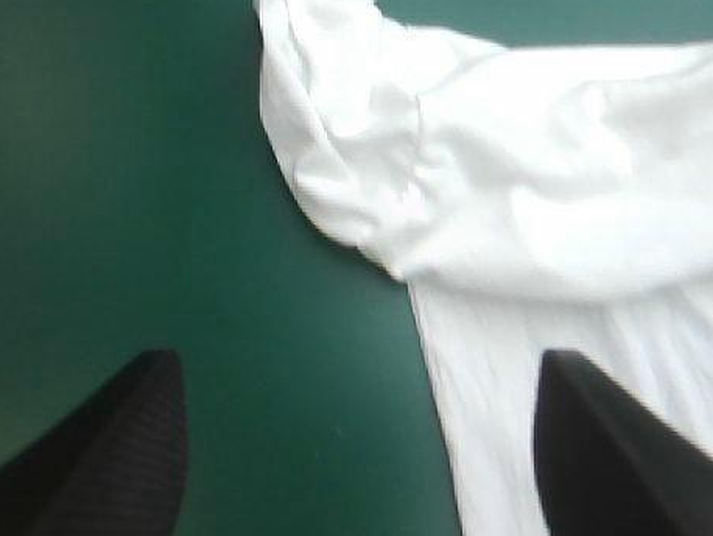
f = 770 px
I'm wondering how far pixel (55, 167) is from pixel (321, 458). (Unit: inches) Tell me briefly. Straight line: 7.4 inches.
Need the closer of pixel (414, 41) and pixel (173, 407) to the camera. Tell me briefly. Pixel (173, 407), it seems.
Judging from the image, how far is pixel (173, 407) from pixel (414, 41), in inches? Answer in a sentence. I get 11.5 inches.
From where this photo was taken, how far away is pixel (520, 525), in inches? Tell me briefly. About 12.6 inches from the camera.
